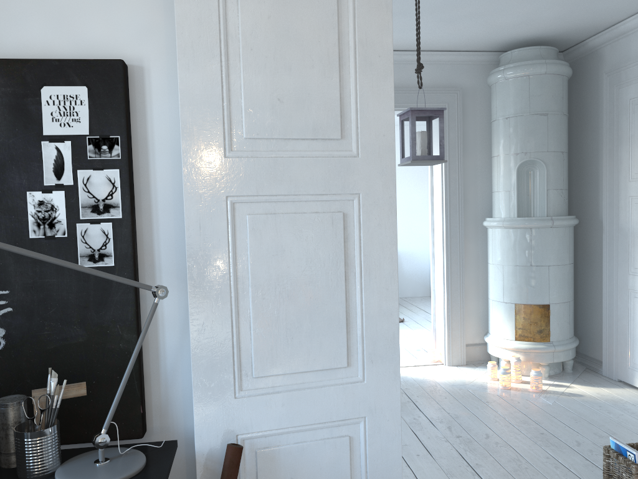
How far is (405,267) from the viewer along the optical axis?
9.12 meters

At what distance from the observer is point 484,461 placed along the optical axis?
3.13 metres

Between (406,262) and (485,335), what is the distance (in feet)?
13.6

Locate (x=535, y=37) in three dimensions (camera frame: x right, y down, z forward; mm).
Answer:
(1777, -1738, 4535)

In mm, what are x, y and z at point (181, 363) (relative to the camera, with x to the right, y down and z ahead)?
(-445, 370, 1790)

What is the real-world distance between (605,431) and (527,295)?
4.32ft

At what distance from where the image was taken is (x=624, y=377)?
14.4 ft

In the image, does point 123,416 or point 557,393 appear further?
point 557,393

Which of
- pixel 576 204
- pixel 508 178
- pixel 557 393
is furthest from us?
pixel 576 204

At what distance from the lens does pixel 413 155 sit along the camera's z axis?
10.6 feet

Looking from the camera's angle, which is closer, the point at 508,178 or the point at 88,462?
the point at 88,462

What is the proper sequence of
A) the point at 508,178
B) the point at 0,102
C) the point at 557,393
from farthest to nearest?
1. the point at 508,178
2. the point at 557,393
3. the point at 0,102

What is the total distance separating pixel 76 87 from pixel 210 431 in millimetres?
1098

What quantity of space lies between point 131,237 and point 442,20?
3.24 metres

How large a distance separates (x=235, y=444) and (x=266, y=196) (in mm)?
741

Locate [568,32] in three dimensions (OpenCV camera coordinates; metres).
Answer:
(1.99, -1.74, 4.41)

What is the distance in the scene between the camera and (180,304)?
5.84 feet

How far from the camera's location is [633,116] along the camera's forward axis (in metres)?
4.19

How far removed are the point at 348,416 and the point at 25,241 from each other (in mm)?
1125

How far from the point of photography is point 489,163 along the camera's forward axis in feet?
16.6

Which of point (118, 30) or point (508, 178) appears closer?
point (118, 30)

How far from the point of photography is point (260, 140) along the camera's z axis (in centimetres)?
165

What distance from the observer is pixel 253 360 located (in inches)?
65.7
